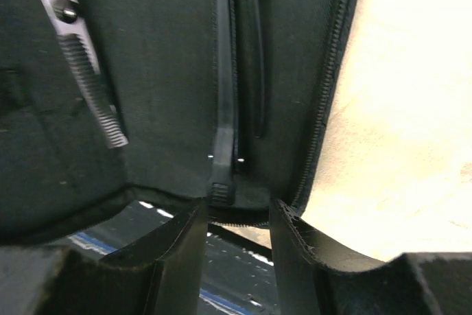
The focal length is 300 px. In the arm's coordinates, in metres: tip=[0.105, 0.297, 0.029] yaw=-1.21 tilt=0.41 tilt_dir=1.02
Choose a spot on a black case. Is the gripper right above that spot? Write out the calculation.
Black case: at (38, 181)
Where the gripper would land: (245, 189)
Gap right in the picture ≈ -0.092 m
Gap up in the picture ≈ 0.014 m
Picture right, in the arm's axes = (cos(yaw), sin(yaw)) = (cos(-1.21), sin(-1.21)) = (0.353, -0.936)
Picture up, in the arm's axes = (-sin(yaw), cos(yaw)) = (0.936, 0.353)
Move = gap right × picture right + gap up × picture up = -0.092 × (0.353, -0.936) + 0.014 × (0.936, 0.353) = (-0.019, 0.091) m
Target = tip + move = (0.105, 0.297) + (-0.019, 0.091) = (0.086, 0.388) m
Distance to move = √((-0.019)² + 0.091²) = 0.093 m
Lined up (within 0.02 m)? 0.093 ≥ 0.02, so no
